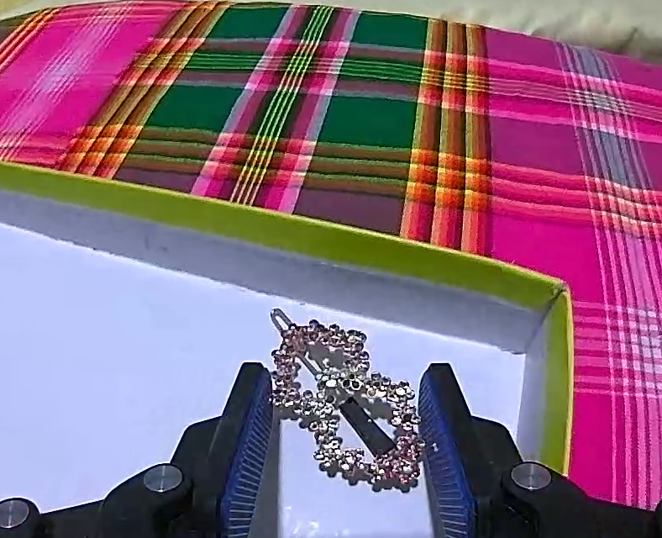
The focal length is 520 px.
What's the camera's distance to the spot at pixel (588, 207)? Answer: 17.3 centimeters
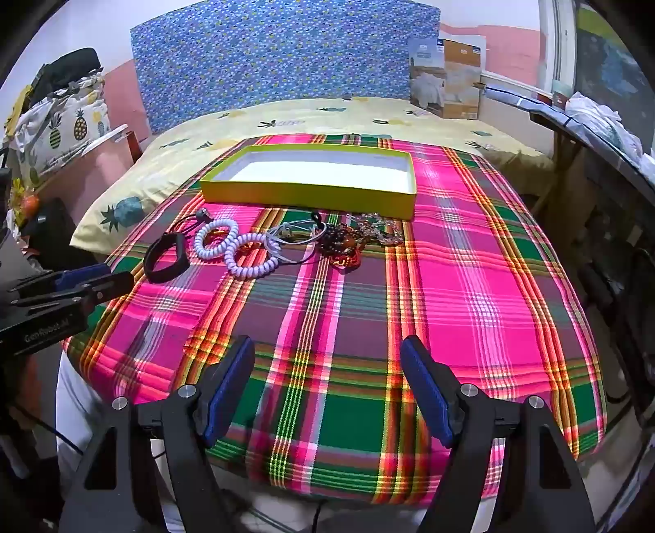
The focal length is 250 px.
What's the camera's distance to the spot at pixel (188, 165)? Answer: 62.5 centimeters
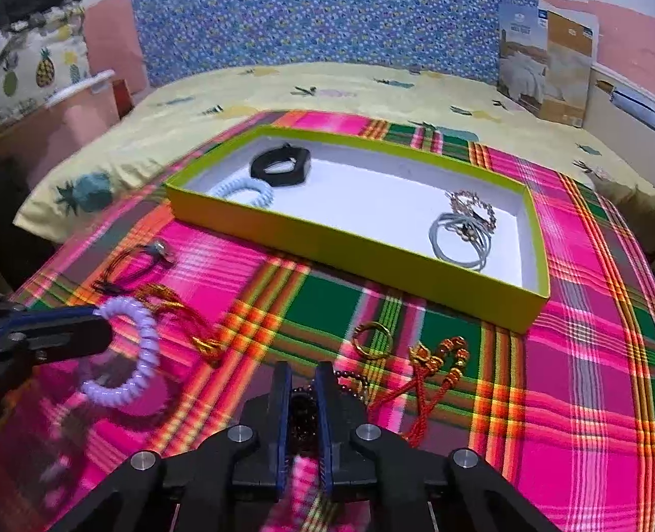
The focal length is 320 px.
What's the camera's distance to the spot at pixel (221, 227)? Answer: 22.0 centimeters
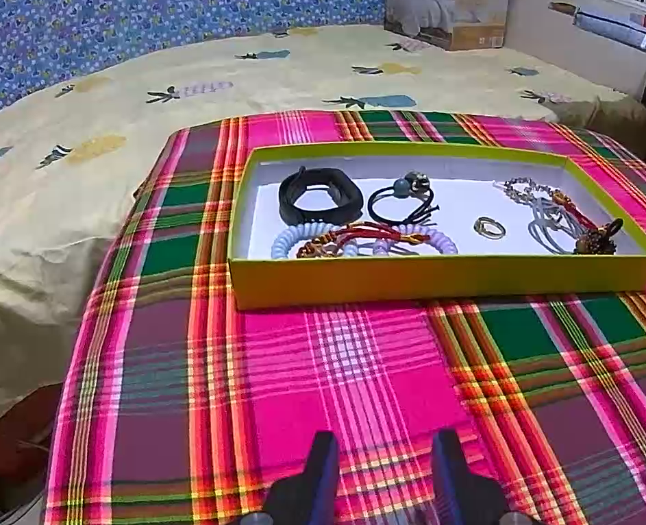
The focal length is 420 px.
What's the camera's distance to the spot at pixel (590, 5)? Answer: 103.4 centimeters
